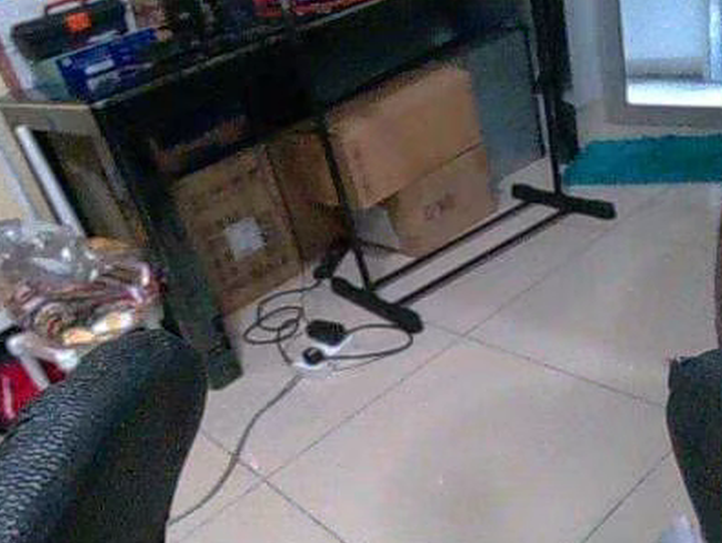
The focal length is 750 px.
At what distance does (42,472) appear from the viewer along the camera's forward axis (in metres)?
0.065

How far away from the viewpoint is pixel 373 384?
153.8 cm

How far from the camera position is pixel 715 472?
90 millimetres

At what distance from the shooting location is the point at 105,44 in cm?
172.3

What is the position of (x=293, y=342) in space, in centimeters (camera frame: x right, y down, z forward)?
(-15.9, 16.9, 176.0)

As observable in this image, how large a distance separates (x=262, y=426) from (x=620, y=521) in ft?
2.386

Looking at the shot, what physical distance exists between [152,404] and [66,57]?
179.1cm

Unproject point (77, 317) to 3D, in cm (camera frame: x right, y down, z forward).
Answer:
(-56.2, 9.2, 149.1)

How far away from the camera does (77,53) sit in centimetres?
169.5

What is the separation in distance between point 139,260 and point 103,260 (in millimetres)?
81

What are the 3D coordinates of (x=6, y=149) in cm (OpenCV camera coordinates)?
(-88.6, -30.5, 190.5)

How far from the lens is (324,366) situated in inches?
64.64

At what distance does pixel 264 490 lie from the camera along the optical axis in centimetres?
134.2

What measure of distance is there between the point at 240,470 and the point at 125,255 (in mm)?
504

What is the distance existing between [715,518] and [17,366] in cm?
179.0

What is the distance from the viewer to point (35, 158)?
5.495ft

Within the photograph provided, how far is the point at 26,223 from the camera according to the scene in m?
1.620

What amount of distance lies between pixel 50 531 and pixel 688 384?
80mm
